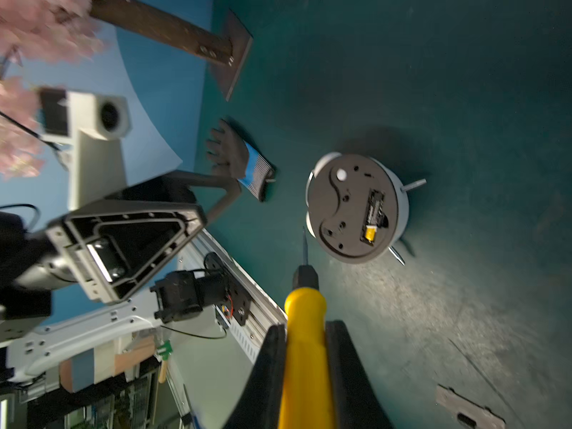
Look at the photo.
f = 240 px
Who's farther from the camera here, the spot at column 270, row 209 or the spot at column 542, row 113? The spot at column 270, row 209.
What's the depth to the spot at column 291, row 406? 6.3cm.
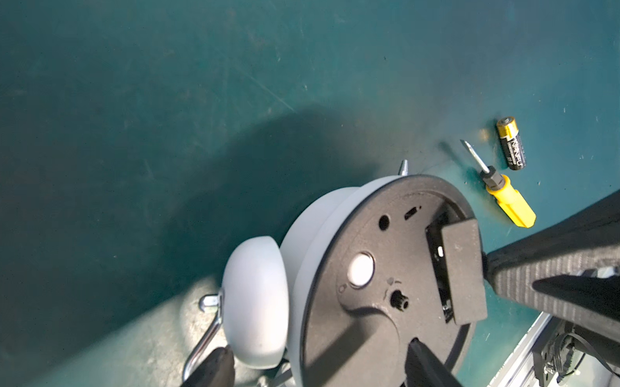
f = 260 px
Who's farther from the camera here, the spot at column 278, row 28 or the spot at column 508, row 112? The spot at column 508, row 112.
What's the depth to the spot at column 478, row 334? 24.7cm.
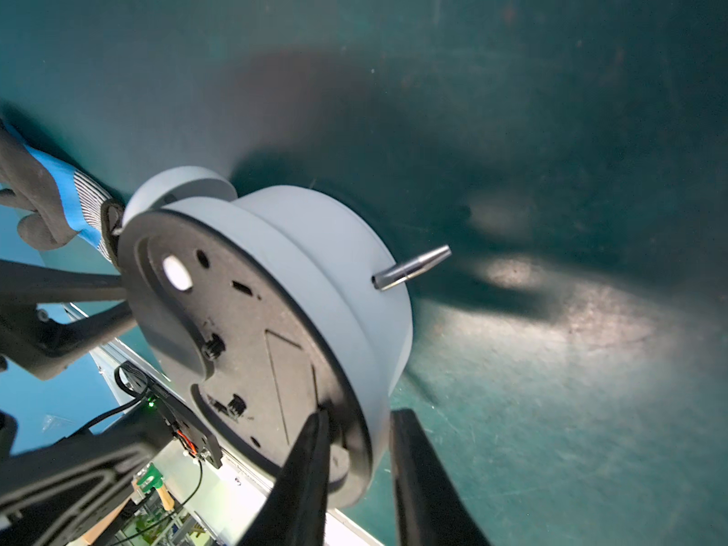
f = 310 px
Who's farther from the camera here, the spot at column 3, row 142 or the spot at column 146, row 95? The spot at column 3, row 142.
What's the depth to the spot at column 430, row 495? 6.3cm.
